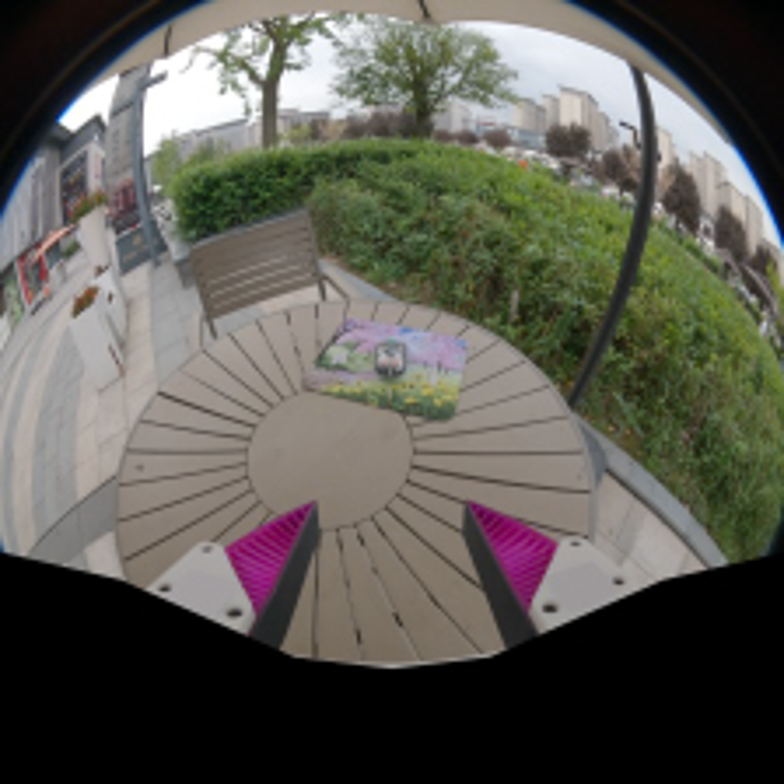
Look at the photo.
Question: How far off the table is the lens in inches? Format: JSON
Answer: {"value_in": 14.9}

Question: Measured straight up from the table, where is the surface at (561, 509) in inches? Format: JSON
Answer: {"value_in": 0.0}

